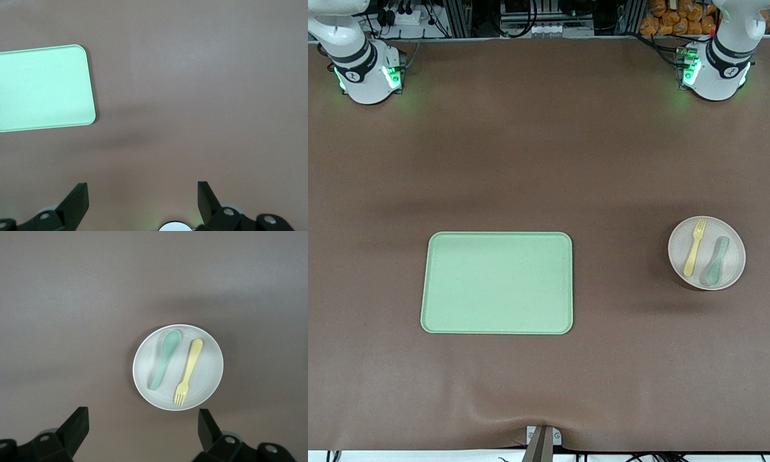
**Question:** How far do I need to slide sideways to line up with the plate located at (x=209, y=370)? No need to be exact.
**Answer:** Right by 13 centimeters

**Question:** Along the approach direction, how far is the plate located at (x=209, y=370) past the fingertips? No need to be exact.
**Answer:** 27 centimeters

